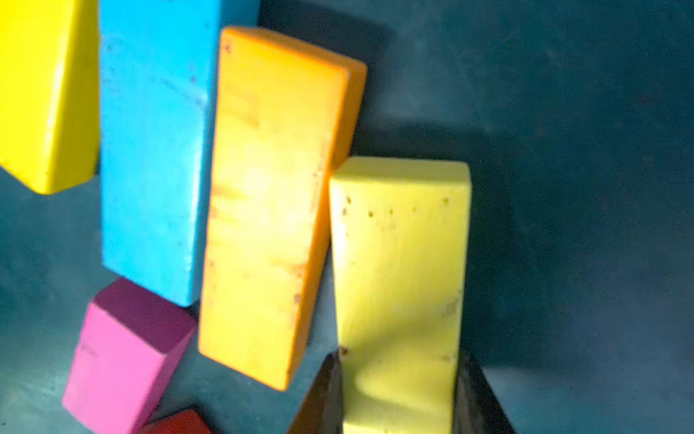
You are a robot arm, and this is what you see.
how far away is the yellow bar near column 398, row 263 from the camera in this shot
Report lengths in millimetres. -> about 74 mm
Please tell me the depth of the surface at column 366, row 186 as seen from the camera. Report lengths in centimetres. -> about 7 cm
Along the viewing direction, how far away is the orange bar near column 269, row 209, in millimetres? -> about 83 mm
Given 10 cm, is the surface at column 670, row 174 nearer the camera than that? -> yes
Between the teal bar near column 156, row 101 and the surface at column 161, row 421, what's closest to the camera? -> the teal bar near column 156, row 101
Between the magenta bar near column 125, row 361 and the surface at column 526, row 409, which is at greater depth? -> the magenta bar near column 125, row 361
